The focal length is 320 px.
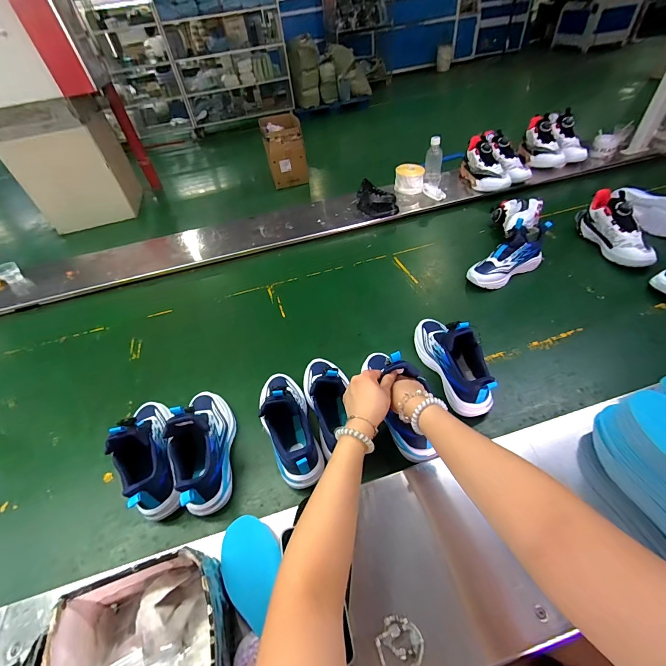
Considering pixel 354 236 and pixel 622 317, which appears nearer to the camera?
pixel 622 317

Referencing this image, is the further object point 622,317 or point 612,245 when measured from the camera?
point 612,245

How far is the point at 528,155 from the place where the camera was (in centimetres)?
117.6

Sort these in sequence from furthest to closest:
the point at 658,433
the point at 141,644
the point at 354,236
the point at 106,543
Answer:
1. the point at 354,236
2. the point at 106,543
3. the point at 658,433
4. the point at 141,644

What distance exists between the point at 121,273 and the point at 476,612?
1206 millimetres

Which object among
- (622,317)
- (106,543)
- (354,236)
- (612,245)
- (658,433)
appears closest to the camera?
(658,433)

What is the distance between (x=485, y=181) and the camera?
107.8 cm

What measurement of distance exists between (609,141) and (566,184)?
0.582 ft

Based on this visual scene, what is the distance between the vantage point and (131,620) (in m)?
0.391

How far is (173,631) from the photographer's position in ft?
1.201

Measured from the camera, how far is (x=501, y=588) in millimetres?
529

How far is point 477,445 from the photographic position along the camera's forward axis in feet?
1.299

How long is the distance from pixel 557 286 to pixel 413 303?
1.177 ft

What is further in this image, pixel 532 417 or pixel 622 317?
pixel 622 317

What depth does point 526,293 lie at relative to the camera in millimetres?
816

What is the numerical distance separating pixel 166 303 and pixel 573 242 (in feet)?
3.863

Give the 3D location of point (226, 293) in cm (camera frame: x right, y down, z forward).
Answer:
(-31.2, -11.7, 94.7)

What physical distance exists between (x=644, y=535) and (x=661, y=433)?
0.558 feet

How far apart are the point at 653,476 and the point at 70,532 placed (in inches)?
34.59

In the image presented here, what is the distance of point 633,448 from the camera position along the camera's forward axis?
1.440 ft

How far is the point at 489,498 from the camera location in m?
0.352

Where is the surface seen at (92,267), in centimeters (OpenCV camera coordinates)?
(-78.4, -21.3, 105.4)

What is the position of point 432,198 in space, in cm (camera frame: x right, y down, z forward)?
(34.0, -46.0, 111.1)
